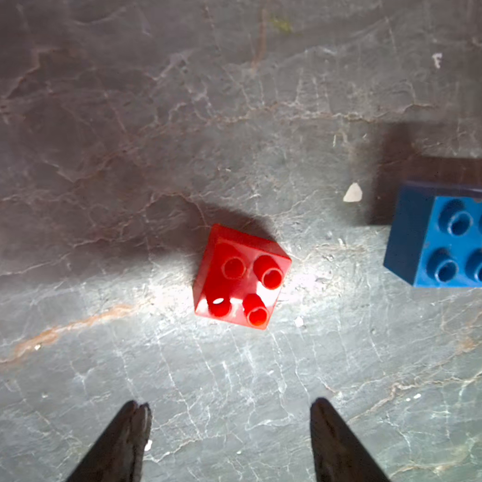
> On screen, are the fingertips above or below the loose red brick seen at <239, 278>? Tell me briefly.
In the shot, the fingertips are below the loose red brick seen at <239, 278>.
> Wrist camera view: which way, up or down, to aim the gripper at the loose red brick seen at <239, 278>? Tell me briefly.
Looks like up.
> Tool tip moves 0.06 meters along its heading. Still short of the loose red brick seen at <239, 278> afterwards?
No.
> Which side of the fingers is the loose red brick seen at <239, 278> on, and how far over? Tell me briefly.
About 0.005 meters to the right, I think.
